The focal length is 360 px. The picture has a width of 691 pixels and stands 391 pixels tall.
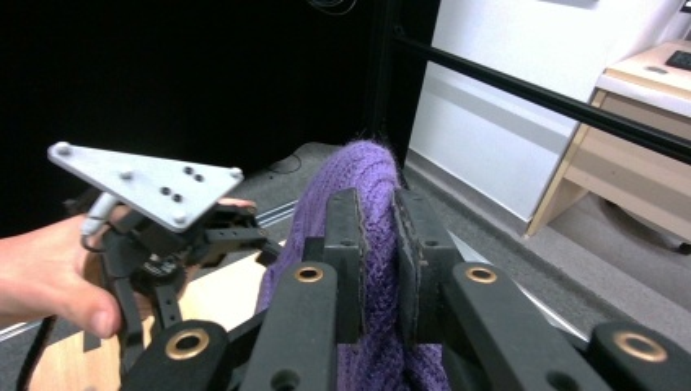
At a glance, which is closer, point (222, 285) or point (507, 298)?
point (507, 298)

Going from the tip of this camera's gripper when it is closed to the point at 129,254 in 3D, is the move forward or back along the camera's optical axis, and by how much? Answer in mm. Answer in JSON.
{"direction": "forward", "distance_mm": 97}

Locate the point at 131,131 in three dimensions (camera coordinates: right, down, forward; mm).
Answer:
(-726, -218, 1197)

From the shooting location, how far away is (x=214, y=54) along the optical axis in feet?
4.070

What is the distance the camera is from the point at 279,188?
1729 millimetres

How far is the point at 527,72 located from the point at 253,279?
1199mm

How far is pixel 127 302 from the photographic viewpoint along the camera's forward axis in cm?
20.0

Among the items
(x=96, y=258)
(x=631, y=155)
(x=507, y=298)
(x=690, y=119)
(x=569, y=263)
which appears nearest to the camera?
(x=507, y=298)

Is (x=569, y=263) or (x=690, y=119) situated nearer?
(x=690, y=119)

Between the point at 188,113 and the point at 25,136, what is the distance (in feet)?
1.521

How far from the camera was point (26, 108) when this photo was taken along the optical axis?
979 millimetres

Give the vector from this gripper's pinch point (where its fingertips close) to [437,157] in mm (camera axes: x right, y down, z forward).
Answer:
(447, -193, 1633)

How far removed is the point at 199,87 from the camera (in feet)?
4.161

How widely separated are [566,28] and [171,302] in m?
1.344

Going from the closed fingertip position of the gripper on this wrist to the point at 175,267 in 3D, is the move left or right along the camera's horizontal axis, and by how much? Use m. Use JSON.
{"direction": "left", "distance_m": 0.117}

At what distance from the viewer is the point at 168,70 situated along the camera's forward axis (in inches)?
46.14

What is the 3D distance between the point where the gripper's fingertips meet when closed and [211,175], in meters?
0.149

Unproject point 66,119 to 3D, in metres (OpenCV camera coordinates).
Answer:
(-0.838, -0.227, 1.056)

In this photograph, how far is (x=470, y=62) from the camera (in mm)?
1101

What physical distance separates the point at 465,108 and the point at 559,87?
38.8cm

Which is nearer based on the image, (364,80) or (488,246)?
(488,246)

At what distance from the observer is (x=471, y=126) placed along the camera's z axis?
152.4cm

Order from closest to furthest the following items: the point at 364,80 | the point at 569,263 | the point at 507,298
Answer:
the point at 507,298 → the point at 569,263 → the point at 364,80

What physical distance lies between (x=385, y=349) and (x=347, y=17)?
1602 mm

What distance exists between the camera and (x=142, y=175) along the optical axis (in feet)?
0.643

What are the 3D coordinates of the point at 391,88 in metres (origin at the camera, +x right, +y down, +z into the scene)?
(0.195, -0.442, 1.471)

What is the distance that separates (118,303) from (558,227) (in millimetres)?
1708
